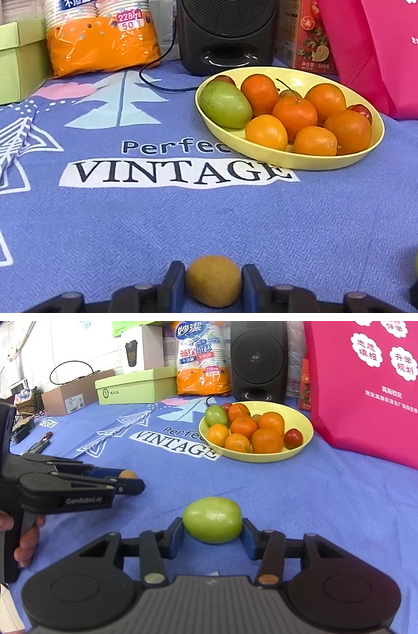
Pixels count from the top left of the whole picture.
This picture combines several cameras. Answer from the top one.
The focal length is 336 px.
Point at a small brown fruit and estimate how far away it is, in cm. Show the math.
Pixel: (213, 281)
Opposite edges: (213, 255), (213, 308)
Size in the image = 308 - 255 = 53 px
Actual size ≈ 2.4 cm
Depth = focal length × actual size / size in the image = 336 × 2.4 / 53 = 15.2 cm
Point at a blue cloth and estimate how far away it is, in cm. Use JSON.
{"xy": [156, 220], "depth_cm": 19.4}
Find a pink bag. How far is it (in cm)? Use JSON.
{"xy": [406, 5], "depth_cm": 32.1}
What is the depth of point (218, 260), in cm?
14.5
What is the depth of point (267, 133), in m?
0.249
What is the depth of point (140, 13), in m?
0.378
